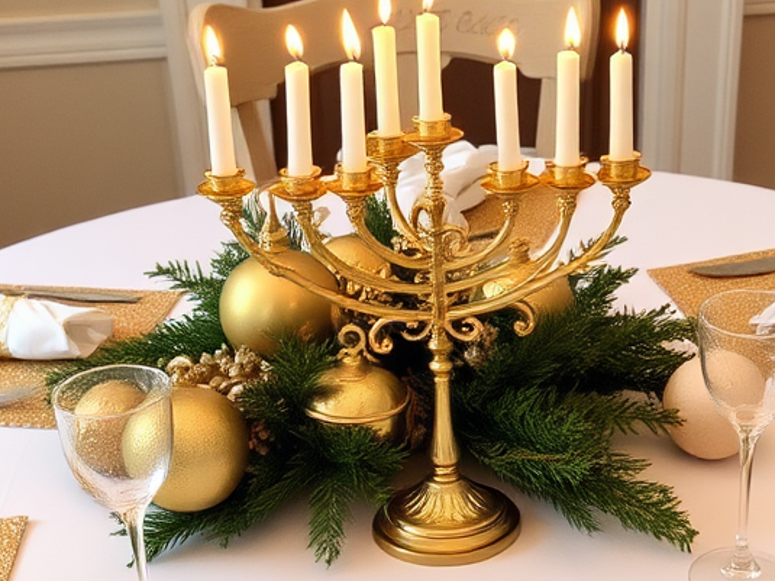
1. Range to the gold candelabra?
112.2 cm
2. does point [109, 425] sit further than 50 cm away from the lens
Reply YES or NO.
YES
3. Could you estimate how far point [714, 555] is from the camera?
112.6 cm
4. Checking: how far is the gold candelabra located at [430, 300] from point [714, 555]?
21.2 cm
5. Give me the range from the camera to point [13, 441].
128.5 cm
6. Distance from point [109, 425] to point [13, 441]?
31.6 cm
